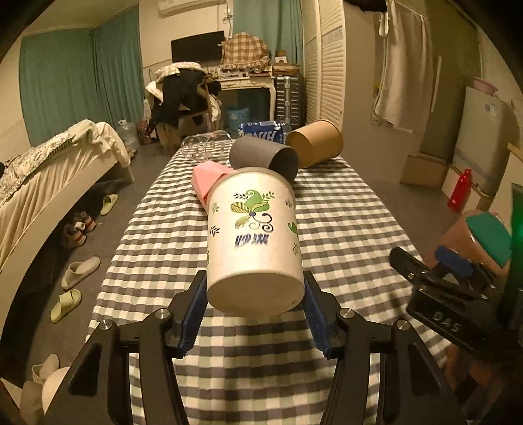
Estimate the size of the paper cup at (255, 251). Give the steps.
Real span ≈ 9.1 cm
Edges: (255, 167), (255, 317)
Span in the image = 317 - 167 = 150 px
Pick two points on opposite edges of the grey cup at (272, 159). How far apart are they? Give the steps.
Real span ≈ 11.2 cm
Edges: (230, 149), (298, 166)
Span in the image = √((298 - 230)² + (166 - 149)²) = 70 px
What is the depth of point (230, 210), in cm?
10.8
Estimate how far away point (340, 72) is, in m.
0.989
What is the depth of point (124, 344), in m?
0.059
